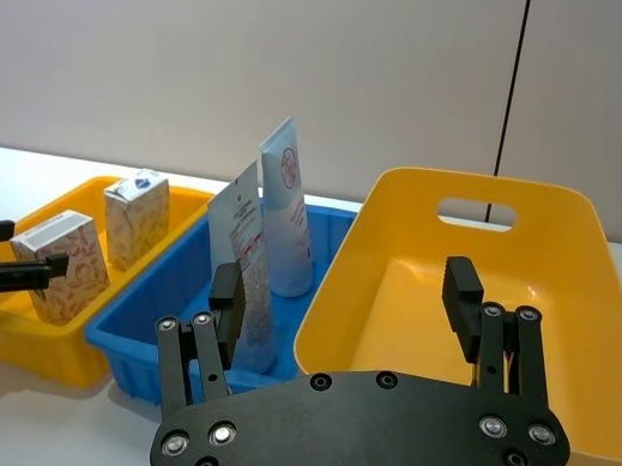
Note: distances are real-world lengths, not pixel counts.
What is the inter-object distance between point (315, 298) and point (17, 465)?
25.8 centimetres

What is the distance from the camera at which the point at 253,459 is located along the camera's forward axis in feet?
0.352

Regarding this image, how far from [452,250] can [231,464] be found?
1.466ft

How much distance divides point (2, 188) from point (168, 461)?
755 millimetres

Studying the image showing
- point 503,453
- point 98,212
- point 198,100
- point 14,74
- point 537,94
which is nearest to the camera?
point 503,453

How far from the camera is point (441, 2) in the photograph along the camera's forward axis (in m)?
0.518

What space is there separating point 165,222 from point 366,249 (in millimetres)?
240

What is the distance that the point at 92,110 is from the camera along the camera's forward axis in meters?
0.752

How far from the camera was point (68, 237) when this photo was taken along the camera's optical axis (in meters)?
0.402

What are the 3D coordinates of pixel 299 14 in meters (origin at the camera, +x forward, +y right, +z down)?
(0.575, -0.015, -0.271)

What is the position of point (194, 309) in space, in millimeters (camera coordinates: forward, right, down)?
(486, -118, 78)

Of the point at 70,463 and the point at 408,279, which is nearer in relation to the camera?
the point at 70,463

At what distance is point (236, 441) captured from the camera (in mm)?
111

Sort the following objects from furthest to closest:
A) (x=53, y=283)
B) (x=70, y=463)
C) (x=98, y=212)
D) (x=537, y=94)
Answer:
(x=98, y=212) > (x=537, y=94) > (x=53, y=283) > (x=70, y=463)

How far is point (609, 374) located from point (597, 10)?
0.384 metres

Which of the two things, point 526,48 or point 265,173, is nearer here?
point 265,173

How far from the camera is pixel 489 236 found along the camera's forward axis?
19.56 inches

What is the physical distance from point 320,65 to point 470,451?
0.560 metres

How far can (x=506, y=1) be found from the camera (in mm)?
497

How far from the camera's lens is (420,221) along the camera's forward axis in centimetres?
51.2

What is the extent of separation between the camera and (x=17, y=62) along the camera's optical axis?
0.749m

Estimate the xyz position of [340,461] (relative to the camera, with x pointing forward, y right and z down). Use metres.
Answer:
(0.105, 0.007, 0.051)

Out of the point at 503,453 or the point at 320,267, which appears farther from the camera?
the point at 320,267
